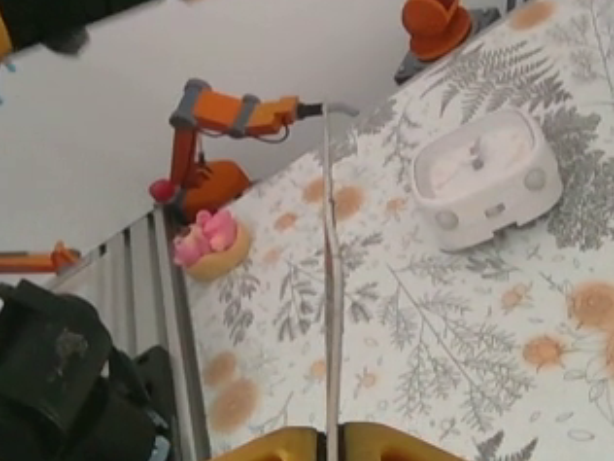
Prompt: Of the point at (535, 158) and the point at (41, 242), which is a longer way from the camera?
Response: point at (41, 242)

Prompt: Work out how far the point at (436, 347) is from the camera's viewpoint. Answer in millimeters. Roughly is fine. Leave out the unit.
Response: 460

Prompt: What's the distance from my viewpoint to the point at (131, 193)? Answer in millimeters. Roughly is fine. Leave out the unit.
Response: 768

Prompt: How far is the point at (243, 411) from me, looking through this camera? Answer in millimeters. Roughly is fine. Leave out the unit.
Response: 512

